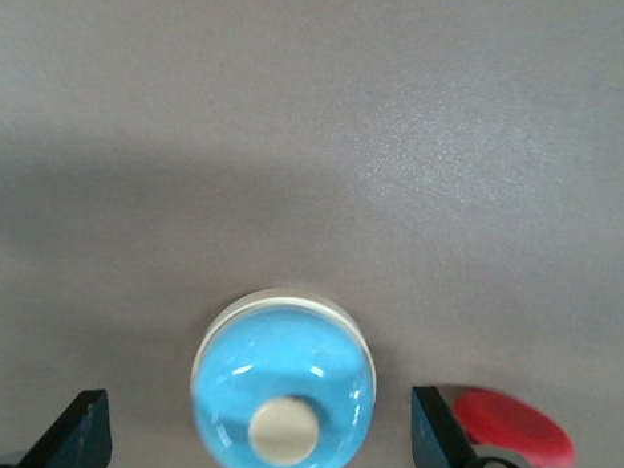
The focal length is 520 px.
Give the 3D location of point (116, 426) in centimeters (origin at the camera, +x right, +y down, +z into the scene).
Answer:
(-7.0, 6.9, 18.4)

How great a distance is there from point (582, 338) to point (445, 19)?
4.88 inches

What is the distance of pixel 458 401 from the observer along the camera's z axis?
7.33 inches

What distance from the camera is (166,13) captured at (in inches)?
6.65

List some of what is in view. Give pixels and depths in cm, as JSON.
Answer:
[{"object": "bell", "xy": [284, 387], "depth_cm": 14.8}]

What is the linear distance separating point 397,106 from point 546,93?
52mm

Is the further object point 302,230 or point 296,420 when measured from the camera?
point 302,230

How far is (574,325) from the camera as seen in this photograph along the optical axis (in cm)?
18.9

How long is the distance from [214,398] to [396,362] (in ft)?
0.226

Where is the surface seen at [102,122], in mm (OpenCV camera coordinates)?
(-72, -38, 172)

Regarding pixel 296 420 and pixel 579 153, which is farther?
pixel 579 153

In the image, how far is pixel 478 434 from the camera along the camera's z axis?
168 millimetres

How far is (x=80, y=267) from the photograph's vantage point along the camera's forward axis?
0.581 feet

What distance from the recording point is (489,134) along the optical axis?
0.179m

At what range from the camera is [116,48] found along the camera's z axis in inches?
6.66

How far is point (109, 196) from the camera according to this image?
0.175m

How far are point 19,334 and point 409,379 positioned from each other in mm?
140

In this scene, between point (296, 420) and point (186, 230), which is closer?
point (296, 420)
